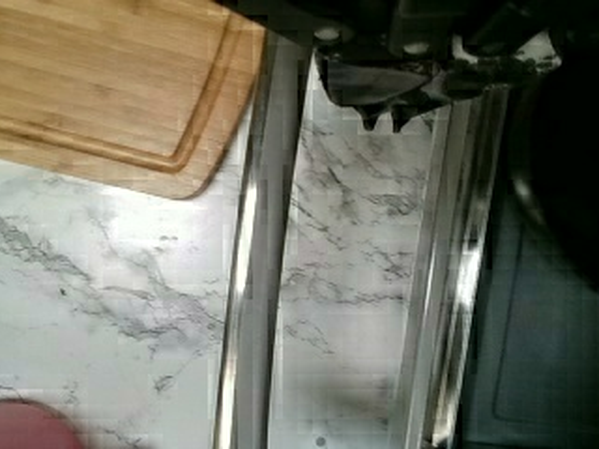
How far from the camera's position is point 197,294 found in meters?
0.355

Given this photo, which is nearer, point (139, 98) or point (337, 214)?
point (139, 98)

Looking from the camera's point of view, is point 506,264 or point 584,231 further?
point 506,264

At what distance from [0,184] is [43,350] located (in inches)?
4.08

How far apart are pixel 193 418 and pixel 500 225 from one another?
0.218 meters

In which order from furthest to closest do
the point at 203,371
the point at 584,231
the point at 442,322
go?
the point at 203,371
the point at 442,322
the point at 584,231

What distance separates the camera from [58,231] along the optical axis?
1.135 feet

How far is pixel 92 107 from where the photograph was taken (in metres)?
0.327

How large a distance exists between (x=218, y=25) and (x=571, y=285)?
9.98 inches

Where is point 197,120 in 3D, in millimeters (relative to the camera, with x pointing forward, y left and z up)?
(334, 59, 60)

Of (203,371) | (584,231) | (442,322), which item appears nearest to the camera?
(584,231)

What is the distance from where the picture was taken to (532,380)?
1.120 ft

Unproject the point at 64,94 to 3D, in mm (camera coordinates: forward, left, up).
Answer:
(326, 134, 74)

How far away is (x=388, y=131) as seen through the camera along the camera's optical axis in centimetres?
36.4

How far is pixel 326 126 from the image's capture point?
36.1 centimetres

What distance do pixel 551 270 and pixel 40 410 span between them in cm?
31.1

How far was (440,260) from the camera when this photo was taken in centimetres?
33.3

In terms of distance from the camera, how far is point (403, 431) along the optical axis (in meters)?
0.353

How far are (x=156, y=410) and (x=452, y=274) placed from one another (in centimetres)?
19.6

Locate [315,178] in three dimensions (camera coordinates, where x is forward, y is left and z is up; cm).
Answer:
(36.1, -1.0, 2.9)

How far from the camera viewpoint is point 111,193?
0.348 metres

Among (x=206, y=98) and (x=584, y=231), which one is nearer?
(x=584, y=231)

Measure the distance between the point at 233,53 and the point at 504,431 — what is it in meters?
0.269
